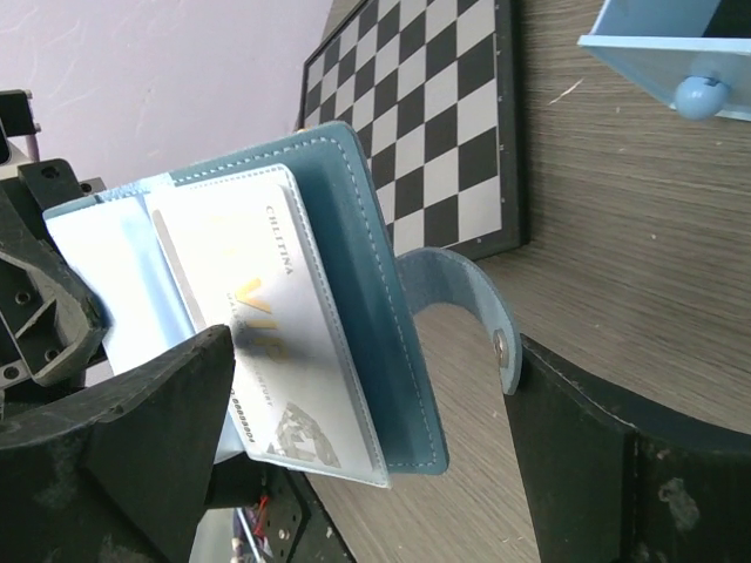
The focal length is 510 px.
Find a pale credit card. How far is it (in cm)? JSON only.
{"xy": [232, 228], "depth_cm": 13.6}
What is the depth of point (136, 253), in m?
0.160
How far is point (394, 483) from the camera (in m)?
0.378
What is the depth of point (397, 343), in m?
0.133
